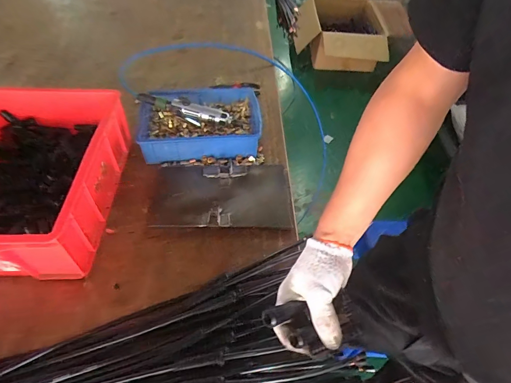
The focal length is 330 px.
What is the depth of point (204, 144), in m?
0.782
